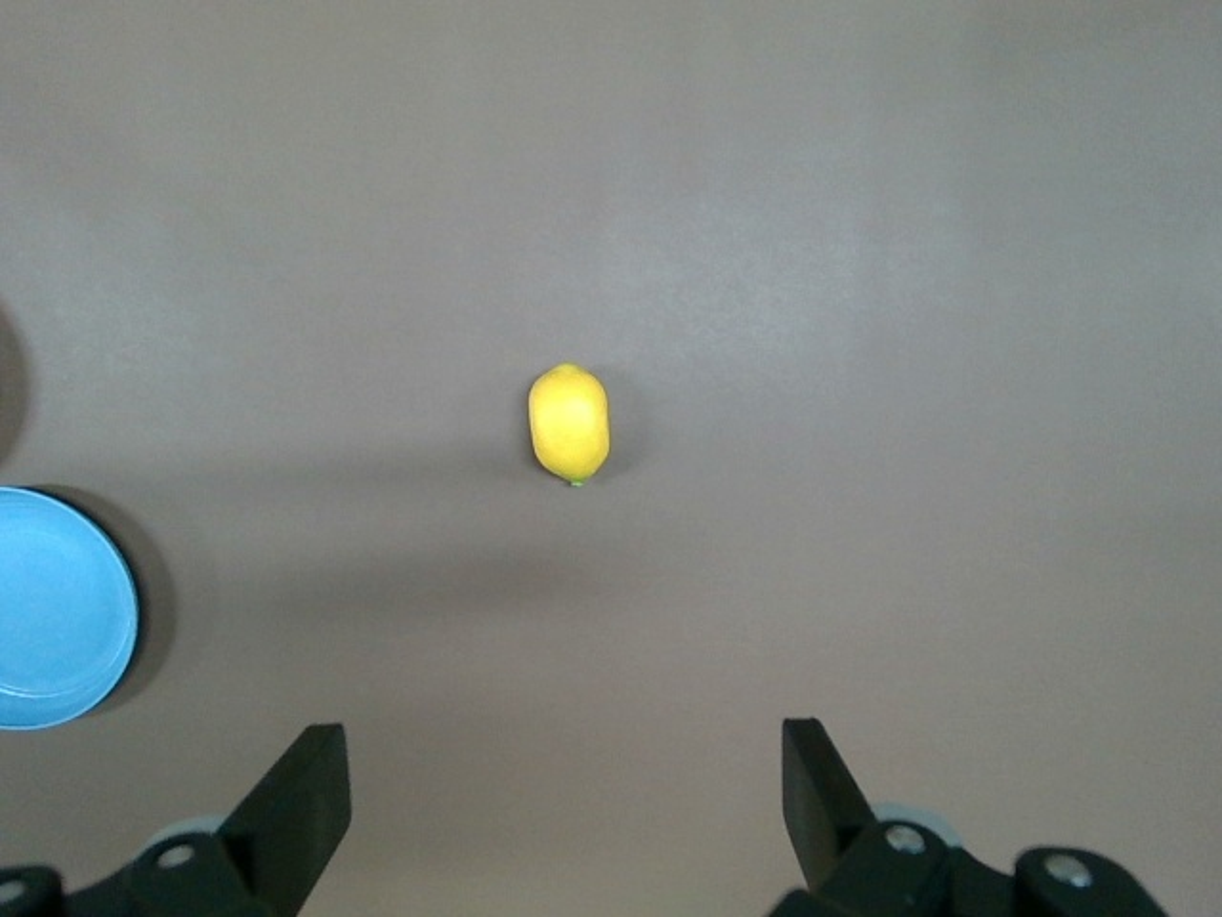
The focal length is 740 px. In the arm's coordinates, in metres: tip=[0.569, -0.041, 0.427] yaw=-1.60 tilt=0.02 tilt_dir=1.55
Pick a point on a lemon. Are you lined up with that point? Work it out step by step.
Lemon: pixel (569, 430)
Where the gripper would land: (606, 474)
Offset right in the picture ≈ -0.024 m
Offset up in the picture ≈ 0.038 m
Picture right, in the arm's axes = (cos(yaw), sin(yaw)) = (cos(-1.60), sin(-1.60)) = (-0.029, -1.000)
Picture up, in the arm's axes = (-sin(yaw), cos(yaw)) = (1.000, -0.029)
Move = offset right × picture right + offset up × picture up = -0.024 × (-0.029, -1.000) + 0.038 × (1.000, -0.029) = (0.039, 0.023) m
Goal = tip + move = (0.569, -0.041) + (0.039, 0.023) = (0.608, -0.018) m
Length of the move = √(0.039² + 0.023²) = 0.045 m
Lined up (within 0.02 m)? 0.045 ≥ 0.02, so no
